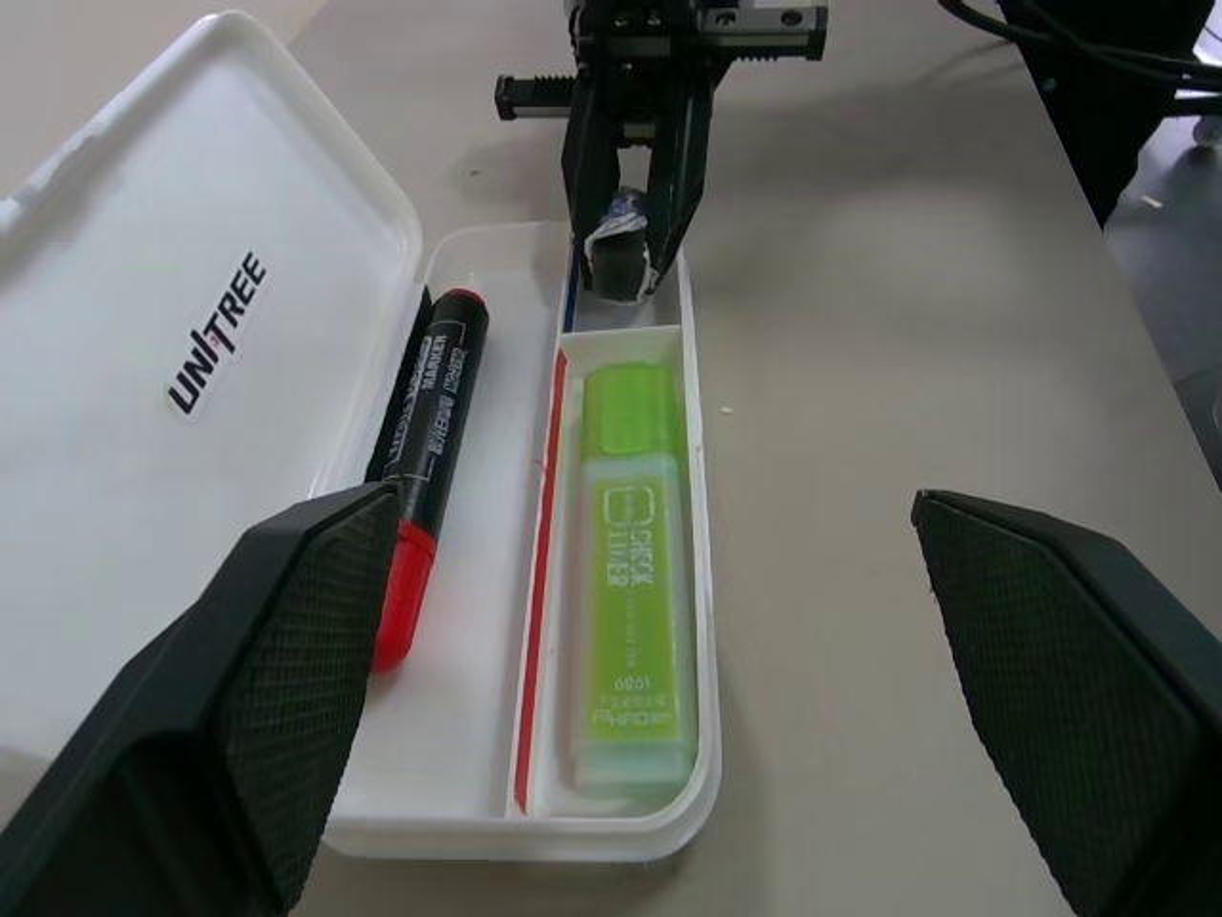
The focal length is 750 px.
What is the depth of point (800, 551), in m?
0.181
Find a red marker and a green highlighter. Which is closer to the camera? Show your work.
Red marker: pixel (422, 459), depth ≈ 19.5 cm
Green highlighter: pixel (631, 575), depth ≈ 17.5 cm
Depths: 17.5 < 19.5
Closer to the camera: green highlighter
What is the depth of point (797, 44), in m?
0.236
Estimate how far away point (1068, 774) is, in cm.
6.9
